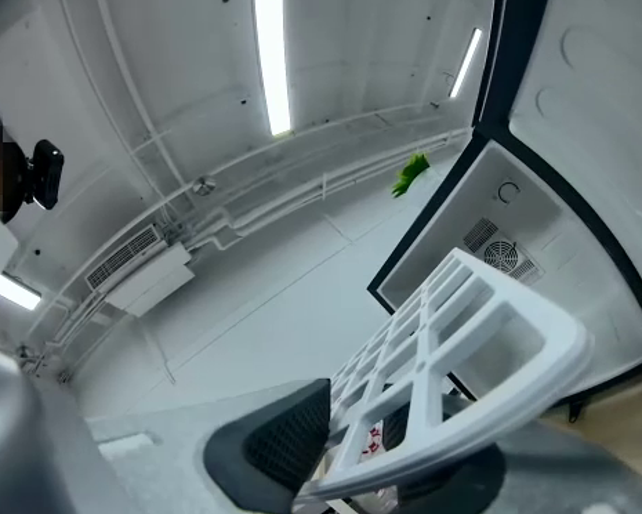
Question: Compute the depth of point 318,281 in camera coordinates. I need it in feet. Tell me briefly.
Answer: Depth: 8.0ft.

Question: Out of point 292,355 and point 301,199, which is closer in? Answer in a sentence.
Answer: Point 292,355 is closest.

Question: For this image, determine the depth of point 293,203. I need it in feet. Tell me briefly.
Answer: Around 8.0ft.

